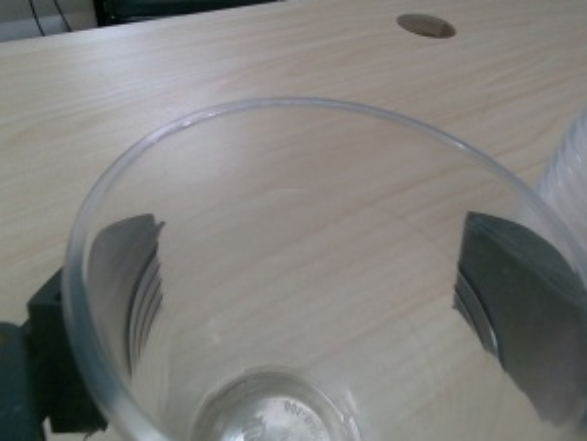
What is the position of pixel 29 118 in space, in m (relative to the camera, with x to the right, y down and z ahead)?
(-0.137, -0.053, 0.217)

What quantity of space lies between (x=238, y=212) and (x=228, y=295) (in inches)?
1.18

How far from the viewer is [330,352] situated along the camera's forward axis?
0.149 meters

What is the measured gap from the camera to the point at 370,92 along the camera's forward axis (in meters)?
0.278

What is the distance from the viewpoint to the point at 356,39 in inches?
13.03

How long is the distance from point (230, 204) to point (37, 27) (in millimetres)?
1295

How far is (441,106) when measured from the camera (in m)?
0.277

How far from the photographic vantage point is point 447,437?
135 mm

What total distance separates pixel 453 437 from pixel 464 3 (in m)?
0.409

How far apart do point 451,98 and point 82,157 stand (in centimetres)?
22.3

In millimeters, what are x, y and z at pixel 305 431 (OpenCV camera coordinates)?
(3, 63, 132)

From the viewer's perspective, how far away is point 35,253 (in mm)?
161

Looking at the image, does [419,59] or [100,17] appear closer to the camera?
[419,59]

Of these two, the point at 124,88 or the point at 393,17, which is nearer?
the point at 124,88

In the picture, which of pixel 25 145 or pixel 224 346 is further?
pixel 25 145

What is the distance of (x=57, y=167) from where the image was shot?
0.639ft

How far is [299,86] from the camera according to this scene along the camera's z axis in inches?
10.74

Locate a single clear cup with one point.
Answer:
(340, 305)
